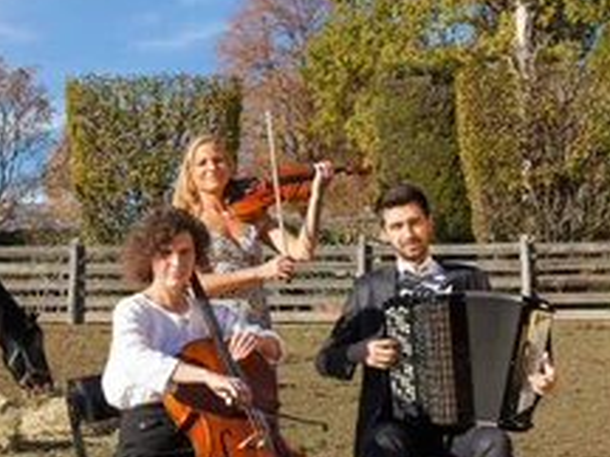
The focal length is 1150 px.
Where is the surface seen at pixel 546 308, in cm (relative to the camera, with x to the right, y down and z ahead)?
(88, 30, 425)

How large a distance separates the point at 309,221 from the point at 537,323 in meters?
1.35

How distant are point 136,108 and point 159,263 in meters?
16.6

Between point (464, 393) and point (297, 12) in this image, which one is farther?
point (297, 12)

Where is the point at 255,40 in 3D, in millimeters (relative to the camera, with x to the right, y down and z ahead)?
(-2086, -7745, 48595)

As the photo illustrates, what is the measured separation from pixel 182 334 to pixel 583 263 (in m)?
14.3

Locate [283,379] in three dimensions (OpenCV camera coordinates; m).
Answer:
(-0.22, 1.53, 11.55)

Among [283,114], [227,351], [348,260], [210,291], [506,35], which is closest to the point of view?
[227,351]

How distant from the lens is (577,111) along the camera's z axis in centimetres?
1863

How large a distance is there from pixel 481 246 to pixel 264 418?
13.5 m

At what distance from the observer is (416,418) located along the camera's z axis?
438 centimetres

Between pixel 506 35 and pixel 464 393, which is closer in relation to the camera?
pixel 464 393

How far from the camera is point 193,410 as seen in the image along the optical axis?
3734 mm

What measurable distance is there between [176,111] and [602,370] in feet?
34.2

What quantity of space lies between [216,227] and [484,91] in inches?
576

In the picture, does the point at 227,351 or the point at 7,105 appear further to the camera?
the point at 7,105

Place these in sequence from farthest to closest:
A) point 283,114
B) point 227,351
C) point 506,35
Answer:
point 283,114 → point 506,35 → point 227,351

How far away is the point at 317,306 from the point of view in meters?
18.2

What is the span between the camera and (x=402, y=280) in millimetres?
4638

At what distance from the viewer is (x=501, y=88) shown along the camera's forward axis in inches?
747

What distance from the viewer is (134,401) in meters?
3.78

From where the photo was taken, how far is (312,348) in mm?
14415

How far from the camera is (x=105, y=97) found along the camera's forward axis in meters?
20.1
